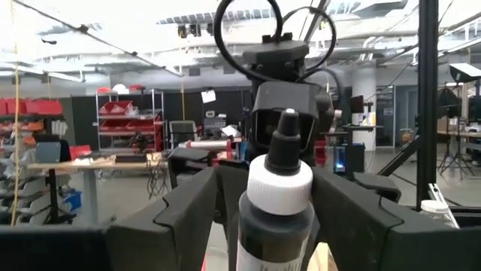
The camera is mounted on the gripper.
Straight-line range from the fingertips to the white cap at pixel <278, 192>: 0.6 inches.
